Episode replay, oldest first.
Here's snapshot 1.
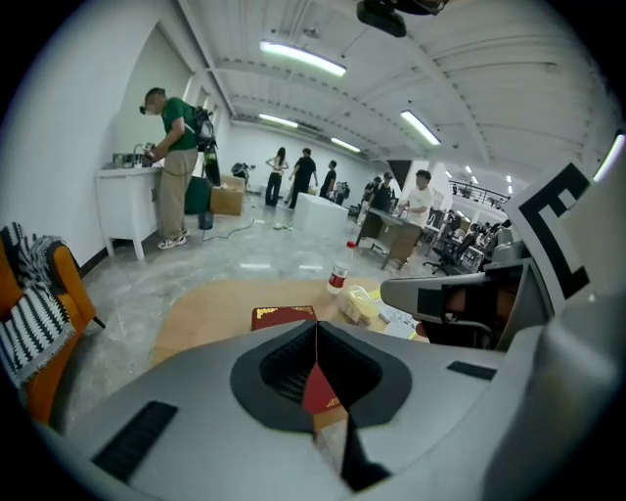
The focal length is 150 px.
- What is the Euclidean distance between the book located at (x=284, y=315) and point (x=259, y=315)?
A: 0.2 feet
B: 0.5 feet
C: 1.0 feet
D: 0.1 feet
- A
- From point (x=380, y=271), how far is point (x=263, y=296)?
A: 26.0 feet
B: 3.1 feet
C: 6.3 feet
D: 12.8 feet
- C
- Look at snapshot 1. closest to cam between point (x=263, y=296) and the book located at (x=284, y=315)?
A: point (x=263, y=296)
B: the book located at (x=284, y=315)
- B
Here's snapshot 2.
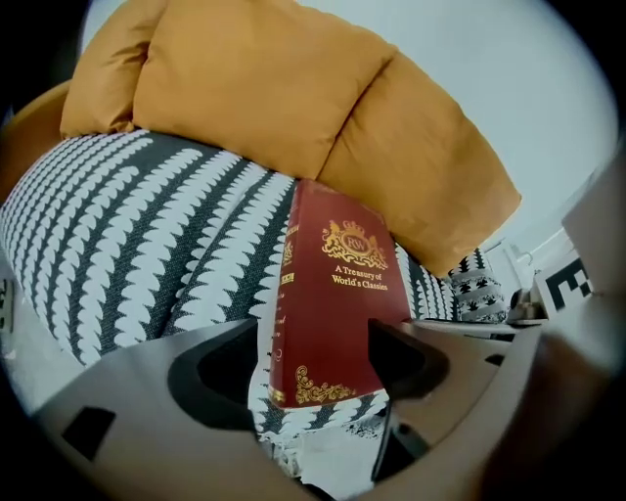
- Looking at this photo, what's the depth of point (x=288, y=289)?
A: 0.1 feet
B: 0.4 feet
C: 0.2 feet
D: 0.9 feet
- B
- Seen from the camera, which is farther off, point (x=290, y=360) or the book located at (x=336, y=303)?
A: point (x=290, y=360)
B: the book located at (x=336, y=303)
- B
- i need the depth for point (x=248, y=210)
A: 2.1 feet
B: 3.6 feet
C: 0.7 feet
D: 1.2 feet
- C
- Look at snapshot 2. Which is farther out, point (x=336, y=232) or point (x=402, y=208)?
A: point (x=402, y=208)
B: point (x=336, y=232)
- A
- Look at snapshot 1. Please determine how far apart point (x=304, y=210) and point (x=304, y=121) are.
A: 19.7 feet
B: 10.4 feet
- B
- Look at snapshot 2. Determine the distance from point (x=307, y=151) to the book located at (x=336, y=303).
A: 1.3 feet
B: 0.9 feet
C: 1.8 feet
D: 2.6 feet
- B
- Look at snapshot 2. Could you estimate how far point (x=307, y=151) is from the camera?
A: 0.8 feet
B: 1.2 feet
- A
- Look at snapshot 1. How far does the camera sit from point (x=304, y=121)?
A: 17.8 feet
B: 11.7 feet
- B
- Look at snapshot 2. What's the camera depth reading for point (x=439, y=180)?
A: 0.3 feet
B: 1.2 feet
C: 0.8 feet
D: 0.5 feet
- C
